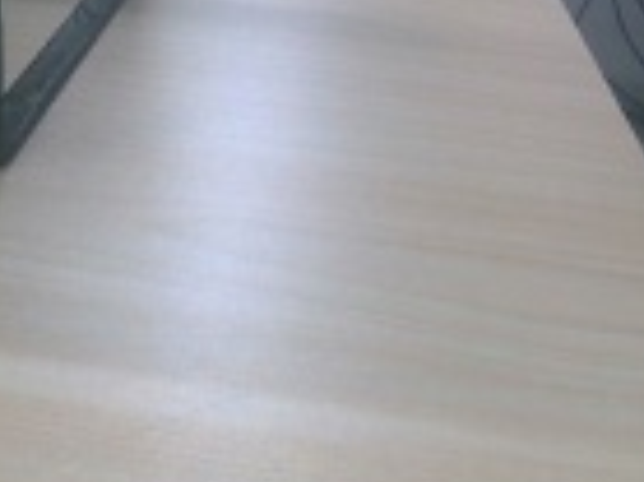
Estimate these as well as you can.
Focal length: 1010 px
Find the depth of point x=613, y=34. Measure in centimeters. Return JSON. -> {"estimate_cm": 162.7}
Find the depth of point x=599, y=322. Measure in centimeters. Return JSON. -> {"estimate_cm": 25.6}
Find the depth of point x=67, y=44. Measure in centimeters. Return JSON. -> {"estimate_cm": 34.9}
